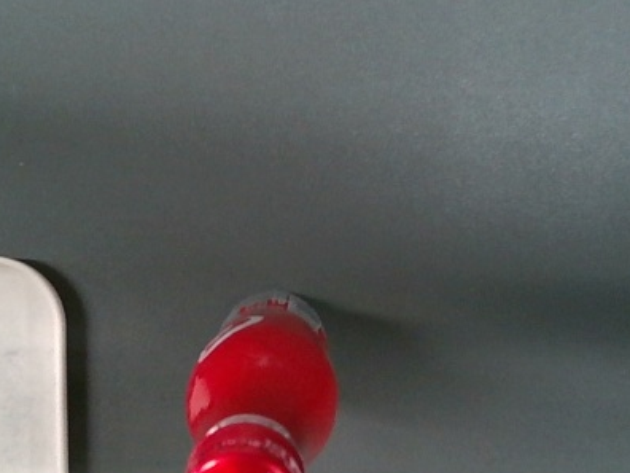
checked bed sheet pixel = no checked bed sheet in view
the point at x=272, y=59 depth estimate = 11.8 inches
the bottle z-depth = 5.6 inches
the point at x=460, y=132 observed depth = 12.1 inches
